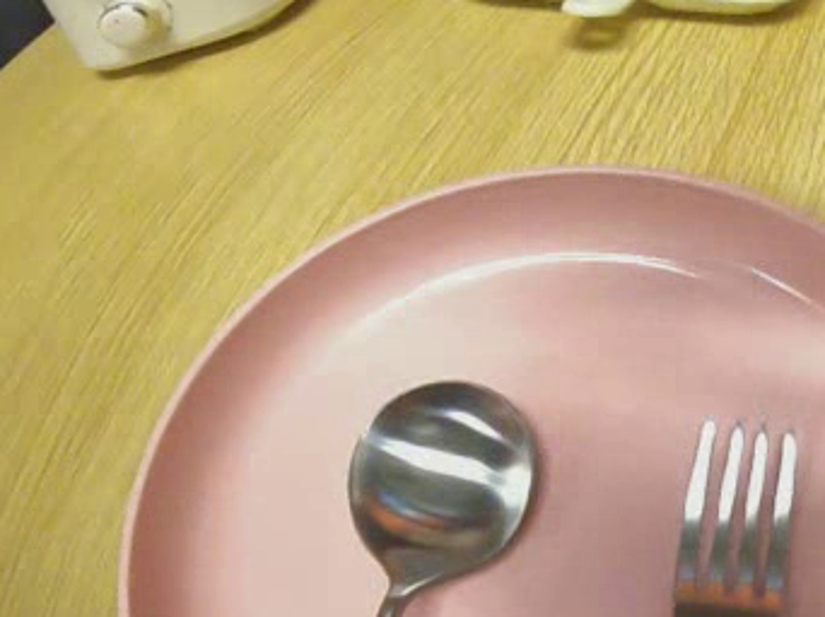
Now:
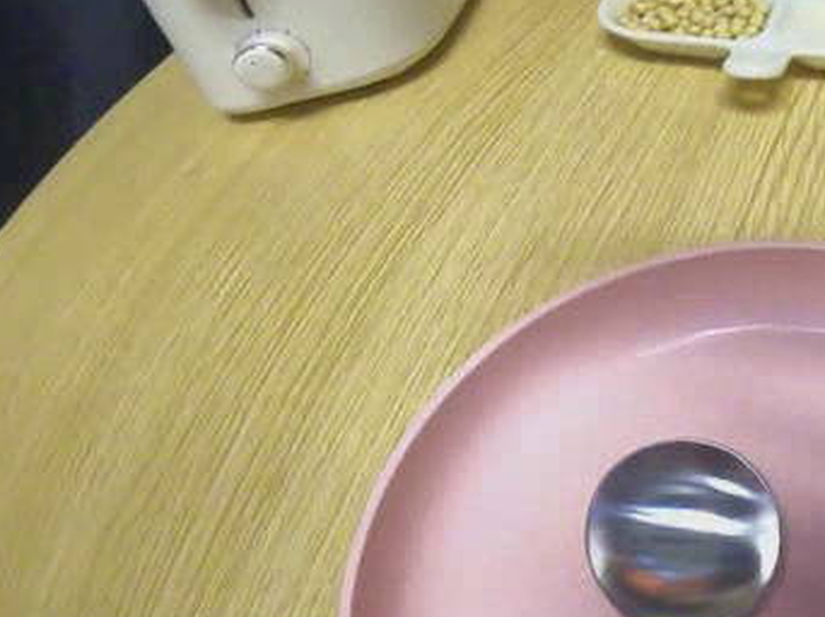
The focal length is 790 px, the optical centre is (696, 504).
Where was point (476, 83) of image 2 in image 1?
[329, 32]
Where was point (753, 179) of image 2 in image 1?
[582, 114]
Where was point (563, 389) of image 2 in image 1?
[354, 320]
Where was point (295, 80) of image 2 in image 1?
[157, 36]
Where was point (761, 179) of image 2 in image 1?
[590, 114]
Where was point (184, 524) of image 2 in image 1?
[17, 469]
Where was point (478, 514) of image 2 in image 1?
[264, 448]
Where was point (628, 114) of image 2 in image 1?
[469, 56]
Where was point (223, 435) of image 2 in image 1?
[55, 380]
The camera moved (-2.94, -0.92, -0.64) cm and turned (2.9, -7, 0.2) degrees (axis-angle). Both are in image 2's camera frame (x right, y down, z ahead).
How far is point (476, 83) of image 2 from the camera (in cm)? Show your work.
Match in image 1: (329, 32)
Lens distortion: too large to triangulate
Depth ≈ 28.3 cm
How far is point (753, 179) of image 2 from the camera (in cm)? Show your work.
Match in image 1: (582, 114)
Lens distortion: too large to triangulate
Depth ≈ 24.8 cm
